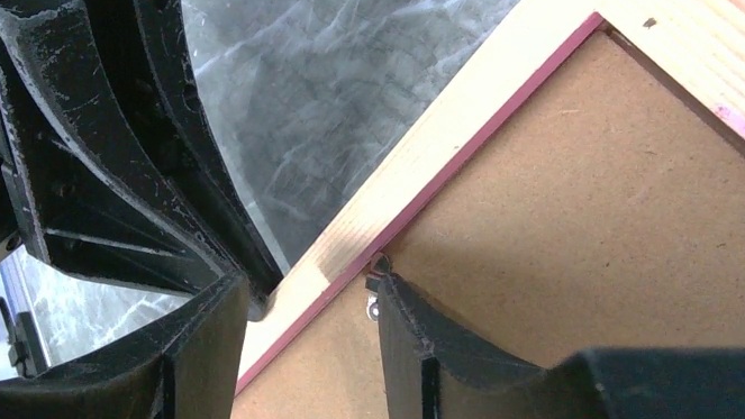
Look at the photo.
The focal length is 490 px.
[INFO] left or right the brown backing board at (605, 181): right
